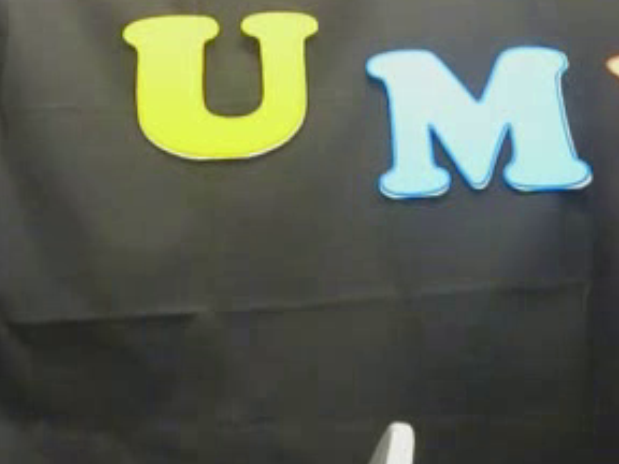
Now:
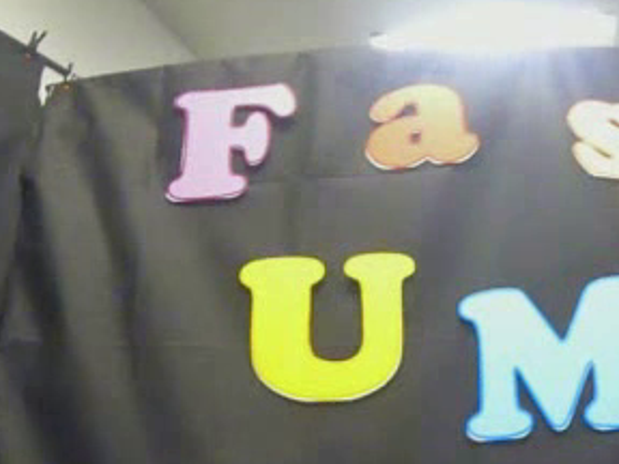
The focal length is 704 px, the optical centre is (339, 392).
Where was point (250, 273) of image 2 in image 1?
[135, 32]
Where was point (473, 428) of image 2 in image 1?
[387, 184]
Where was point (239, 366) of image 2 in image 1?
[124, 125]
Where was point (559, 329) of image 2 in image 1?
[474, 91]
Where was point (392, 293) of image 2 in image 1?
[294, 50]
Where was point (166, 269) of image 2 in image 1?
[39, 34]
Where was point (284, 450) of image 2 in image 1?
[179, 215]
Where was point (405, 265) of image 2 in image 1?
[307, 24]
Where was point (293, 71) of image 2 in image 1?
out of view
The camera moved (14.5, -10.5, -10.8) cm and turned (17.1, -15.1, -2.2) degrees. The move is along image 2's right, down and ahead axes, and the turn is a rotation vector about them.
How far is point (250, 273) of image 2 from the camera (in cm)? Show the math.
Match in image 1: (135, 32)
Lens distortion: too large to triangulate
Depth by eye ≈ 137.1 cm
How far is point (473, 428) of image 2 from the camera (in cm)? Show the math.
Match in image 1: (387, 184)
Lens distortion: too large to triangulate
Depth by eye ≈ 123.2 cm
